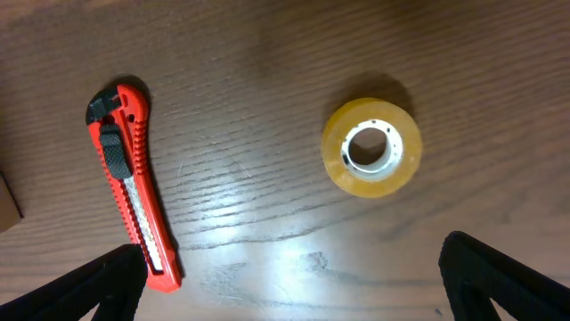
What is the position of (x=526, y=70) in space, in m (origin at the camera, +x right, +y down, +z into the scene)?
(0.138, -0.050, 0.161)

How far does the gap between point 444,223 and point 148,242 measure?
8.01 inches

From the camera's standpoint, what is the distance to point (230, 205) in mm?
196

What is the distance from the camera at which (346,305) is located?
219mm

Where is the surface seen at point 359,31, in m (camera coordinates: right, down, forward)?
(0.043, -0.071, 0.159)

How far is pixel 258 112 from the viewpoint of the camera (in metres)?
0.176

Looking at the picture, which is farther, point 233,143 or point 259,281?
point 259,281

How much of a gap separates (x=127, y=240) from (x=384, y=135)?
0.631 ft

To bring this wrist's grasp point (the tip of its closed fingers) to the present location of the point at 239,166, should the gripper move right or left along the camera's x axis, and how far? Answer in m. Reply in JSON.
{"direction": "left", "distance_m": 0.028}

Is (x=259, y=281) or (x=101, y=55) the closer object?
(x=101, y=55)

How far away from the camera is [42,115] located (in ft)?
0.600

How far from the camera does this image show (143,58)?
16.9 centimetres

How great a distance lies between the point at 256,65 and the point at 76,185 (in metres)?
0.149

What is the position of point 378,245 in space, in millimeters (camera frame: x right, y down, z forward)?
(67, 60, 201)

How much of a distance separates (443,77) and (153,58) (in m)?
0.169

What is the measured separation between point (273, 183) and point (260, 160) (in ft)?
0.057

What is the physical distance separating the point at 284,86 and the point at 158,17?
8.1cm

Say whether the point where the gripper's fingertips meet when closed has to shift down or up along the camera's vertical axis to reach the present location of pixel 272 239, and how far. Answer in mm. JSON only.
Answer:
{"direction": "down", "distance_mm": 21}

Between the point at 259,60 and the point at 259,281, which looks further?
the point at 259,281

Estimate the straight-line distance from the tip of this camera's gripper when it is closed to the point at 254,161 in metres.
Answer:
0.098

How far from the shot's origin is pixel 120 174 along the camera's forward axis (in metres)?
0.178

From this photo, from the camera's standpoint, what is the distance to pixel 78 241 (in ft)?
0.693

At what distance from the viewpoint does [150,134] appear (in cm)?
18.3

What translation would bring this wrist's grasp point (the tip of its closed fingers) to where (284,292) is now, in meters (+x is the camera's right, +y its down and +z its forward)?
(0.002, 0.066, 0.123)

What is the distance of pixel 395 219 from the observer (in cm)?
19.4
